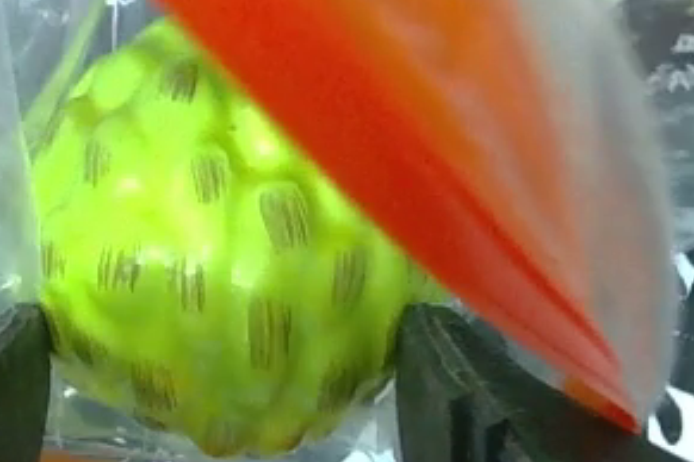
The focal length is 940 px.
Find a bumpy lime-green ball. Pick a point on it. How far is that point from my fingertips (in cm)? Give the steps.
Where the fingertips would meet: at (229, 321), depth ~ 14.9 cm
Bumpy lime-green ball: at (208, 232), depth ~ 12.0 cm
Forward = object depth - fingertip depth = 12.0 - 14.9 = -2.9 cm
Right of the fingertips ~ -0.1 cm
Down from the fingertips ~ -1.5 cm
Straight-line distance = sqrt(forward**2 + right**2 + down**2) = sqrt((-2.9)**2 + (-0.1)**2 + (-1.5)**2) = 3.3 cm
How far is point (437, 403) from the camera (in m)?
0.110
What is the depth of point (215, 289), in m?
0.120
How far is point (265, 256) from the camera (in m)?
0.119
